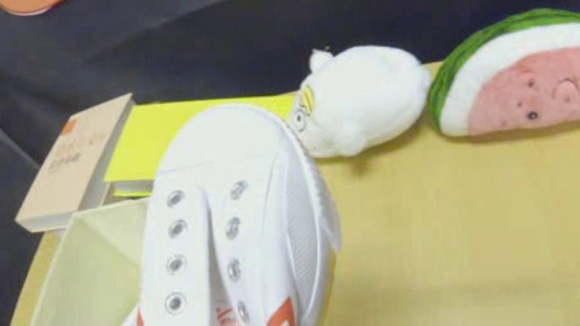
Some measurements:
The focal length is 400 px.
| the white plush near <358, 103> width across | 16.7 centimeters. |
